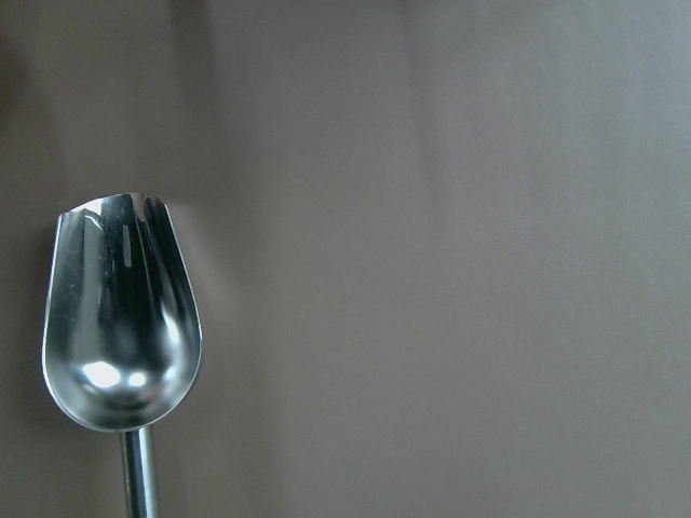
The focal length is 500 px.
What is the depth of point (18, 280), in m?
0.334
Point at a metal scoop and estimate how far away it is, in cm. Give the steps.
Position in the image: (120, 334)
Endpoints: (42, 355), (201, 355)
Size in pixels = 201 - 42 = 159 px
True size: about 9.3 cm
Distance = focal length * true size / size in pixels = 500 * 9.3 / 159 = 29.2 cm
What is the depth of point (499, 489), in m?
0.345
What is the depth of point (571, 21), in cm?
32.7
